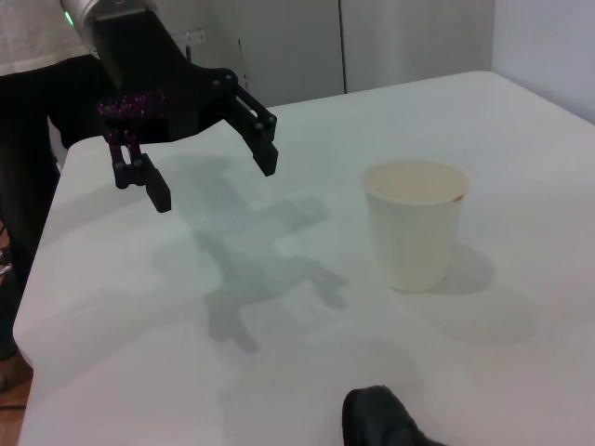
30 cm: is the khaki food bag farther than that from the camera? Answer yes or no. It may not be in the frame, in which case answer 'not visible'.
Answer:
not visible
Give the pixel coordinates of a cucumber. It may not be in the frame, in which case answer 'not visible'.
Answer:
not visible
At which pixel can you see the cup, and how far away, in centimetres? It may not be in the frame, in which case answer 'not visible'.
Answer:
(415, 224), 39 cm
